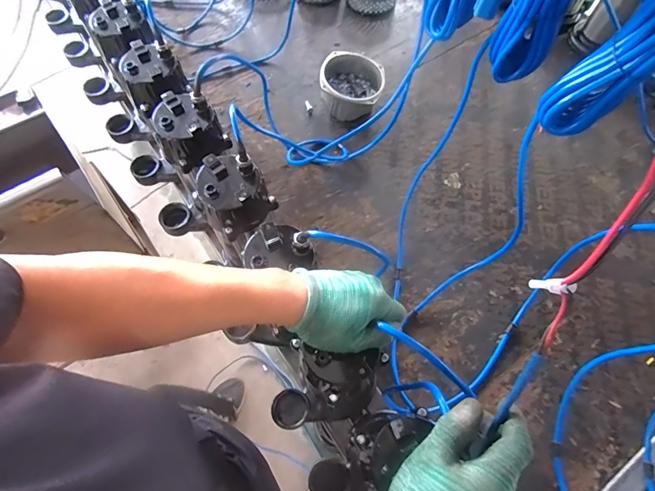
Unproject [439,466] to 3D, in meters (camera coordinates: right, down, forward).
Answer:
(0.090, 0.177, 0.316)

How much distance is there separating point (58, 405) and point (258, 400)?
3.897 ft

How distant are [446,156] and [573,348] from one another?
1.412ft

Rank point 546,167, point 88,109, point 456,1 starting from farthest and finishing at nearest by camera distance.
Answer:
1. point 88,109
2. point 546,167
3. point 456,1

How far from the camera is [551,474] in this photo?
1.928 ft

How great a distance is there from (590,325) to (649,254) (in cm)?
21.0

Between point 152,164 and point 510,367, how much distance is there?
0.756 meters

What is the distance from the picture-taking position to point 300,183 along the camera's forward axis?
81.8 centimetres

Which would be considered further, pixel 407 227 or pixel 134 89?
pixel 407 227

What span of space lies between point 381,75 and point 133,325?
0.721m

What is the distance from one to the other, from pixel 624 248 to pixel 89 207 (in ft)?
3.537

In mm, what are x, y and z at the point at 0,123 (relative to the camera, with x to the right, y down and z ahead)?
(-848, -316, 1026)

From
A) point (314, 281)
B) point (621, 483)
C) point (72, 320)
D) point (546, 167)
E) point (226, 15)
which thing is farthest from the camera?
point (226, 15)

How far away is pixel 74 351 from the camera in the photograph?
342mm

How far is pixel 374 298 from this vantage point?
396mm

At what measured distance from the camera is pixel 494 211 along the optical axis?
2.566 feet

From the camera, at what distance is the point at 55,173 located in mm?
669

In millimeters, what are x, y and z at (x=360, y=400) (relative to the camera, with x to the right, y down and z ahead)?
(50, 235, 600)

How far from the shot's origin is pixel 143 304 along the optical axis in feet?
1.117

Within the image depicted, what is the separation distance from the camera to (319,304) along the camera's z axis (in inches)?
15.21

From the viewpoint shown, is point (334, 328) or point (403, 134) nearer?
point (334, 328)

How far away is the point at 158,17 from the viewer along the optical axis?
1.019 m
